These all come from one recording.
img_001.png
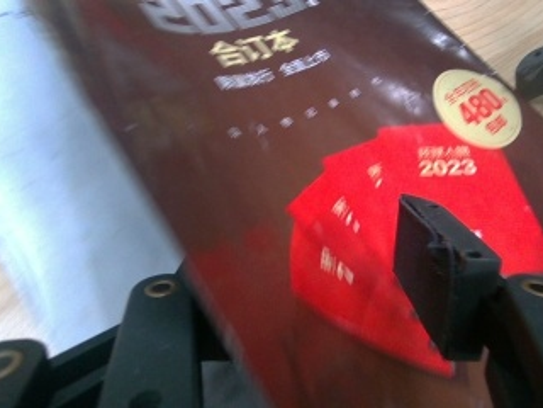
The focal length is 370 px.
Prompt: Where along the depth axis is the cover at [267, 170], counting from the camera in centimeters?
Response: 12.0

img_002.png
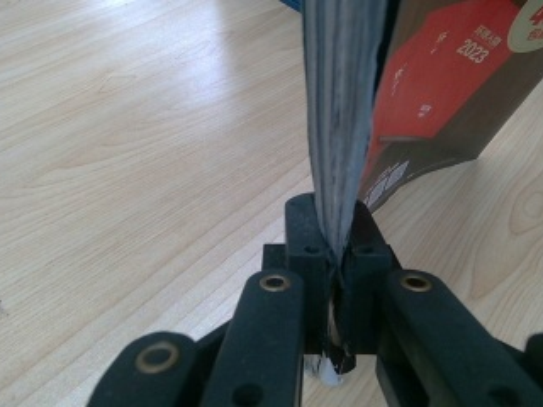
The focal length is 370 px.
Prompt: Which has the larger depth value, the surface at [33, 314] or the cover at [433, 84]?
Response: surface at [33, 314]

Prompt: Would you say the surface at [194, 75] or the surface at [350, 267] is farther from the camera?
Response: surface at [194, 75]

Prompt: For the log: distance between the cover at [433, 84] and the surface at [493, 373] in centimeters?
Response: 13.6

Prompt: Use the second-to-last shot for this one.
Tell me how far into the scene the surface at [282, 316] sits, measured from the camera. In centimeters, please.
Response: 9.2

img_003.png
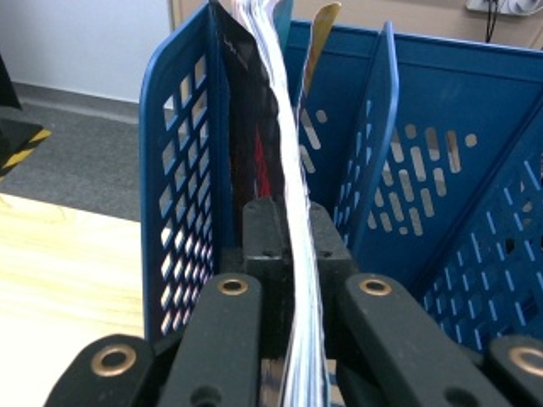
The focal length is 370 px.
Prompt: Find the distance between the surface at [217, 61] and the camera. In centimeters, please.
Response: 18.3

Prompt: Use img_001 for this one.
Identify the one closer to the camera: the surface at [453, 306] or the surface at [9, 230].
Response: surface at [453, 306]

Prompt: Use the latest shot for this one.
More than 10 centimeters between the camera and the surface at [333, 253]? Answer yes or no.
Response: No.

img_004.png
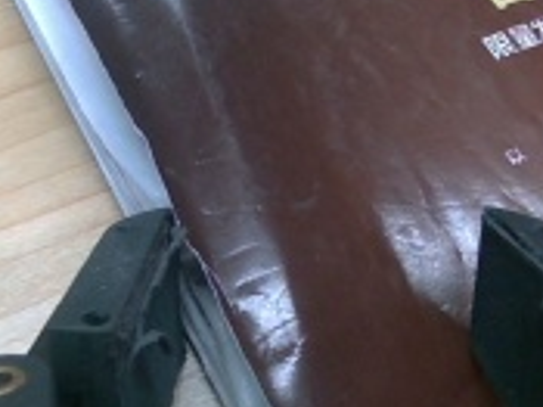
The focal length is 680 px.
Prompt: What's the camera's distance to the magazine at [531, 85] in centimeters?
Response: 13.9

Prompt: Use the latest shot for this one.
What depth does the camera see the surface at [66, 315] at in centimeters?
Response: 7.1

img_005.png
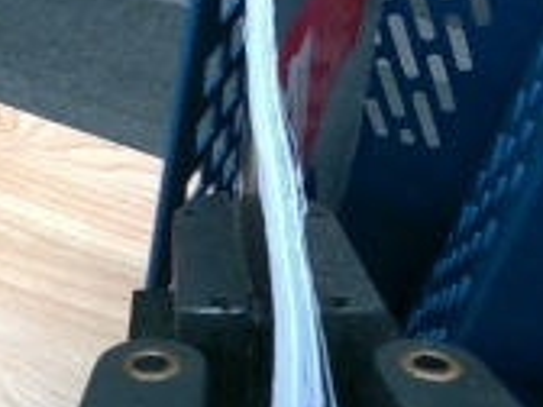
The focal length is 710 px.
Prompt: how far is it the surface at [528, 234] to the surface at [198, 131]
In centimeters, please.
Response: 16.6

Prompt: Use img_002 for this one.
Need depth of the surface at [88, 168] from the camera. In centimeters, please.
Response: 24.4

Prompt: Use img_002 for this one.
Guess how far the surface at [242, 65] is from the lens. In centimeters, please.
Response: 30.9

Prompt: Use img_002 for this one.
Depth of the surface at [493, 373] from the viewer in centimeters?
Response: 5.0

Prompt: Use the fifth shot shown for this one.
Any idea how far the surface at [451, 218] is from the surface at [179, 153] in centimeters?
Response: 15.9

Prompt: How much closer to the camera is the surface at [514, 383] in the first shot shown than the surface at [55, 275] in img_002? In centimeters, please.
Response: 14.3

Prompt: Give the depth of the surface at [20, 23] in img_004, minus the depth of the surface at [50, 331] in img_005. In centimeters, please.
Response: -22.5

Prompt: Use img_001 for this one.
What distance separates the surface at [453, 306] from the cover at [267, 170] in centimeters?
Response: 7.0

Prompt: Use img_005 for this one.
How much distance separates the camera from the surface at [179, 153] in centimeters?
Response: 18.3

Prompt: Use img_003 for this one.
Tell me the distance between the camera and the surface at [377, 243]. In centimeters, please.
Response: 27.5

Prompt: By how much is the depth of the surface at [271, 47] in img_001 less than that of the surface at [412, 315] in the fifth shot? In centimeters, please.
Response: 16.3

